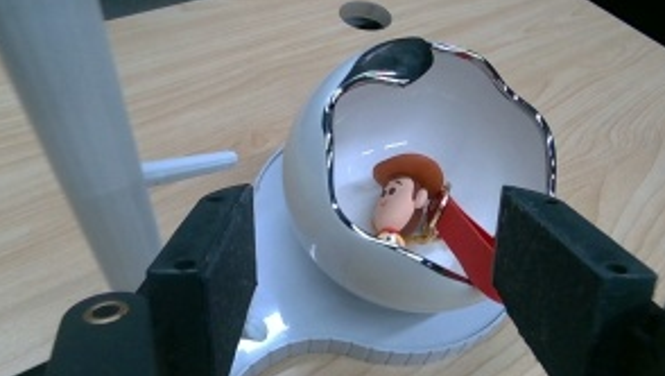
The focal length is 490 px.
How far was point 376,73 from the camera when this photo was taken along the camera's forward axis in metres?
0.211

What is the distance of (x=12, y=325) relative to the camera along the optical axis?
239mm

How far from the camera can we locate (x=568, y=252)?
0.252 feet

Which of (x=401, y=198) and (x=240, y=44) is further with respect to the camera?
(x=240, y=44)

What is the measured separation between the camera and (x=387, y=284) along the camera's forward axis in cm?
20.6

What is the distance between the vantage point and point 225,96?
36.5 centimetres

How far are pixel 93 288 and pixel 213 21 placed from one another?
259 mm

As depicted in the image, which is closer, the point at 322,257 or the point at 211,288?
the point at 211,288

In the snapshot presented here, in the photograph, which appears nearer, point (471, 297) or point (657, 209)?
point (471, 297)

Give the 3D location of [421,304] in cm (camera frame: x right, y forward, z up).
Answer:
(3.9, 21.5, -5.1)

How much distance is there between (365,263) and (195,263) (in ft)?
0.438

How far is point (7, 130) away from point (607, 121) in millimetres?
449

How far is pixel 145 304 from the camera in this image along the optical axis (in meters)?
0.068

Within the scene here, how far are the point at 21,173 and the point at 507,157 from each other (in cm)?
28.6

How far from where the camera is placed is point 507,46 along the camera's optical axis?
18.06 inches

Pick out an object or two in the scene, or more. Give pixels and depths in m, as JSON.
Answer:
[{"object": "white egg-shaped shell", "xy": [313, 189], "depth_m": 0.204}, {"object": "white upright pole", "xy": [50, 69], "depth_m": 0.092}, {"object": "short side peg", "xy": [191, 164], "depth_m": 0.158}, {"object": "red strap", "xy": [467, 241], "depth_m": 0.220}]

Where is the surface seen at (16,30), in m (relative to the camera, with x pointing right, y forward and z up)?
(-0.056, 0.086, 0.028)

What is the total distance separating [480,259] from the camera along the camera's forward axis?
201 mm
